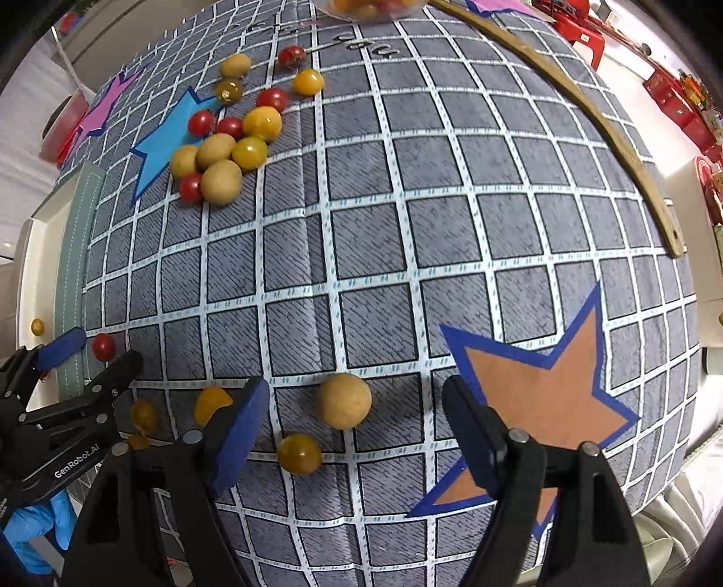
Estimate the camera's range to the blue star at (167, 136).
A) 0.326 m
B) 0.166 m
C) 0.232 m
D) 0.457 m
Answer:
B
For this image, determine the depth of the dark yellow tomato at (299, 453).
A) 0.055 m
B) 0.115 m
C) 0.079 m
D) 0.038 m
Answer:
B
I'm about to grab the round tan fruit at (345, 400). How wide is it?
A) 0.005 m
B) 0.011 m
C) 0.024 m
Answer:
C
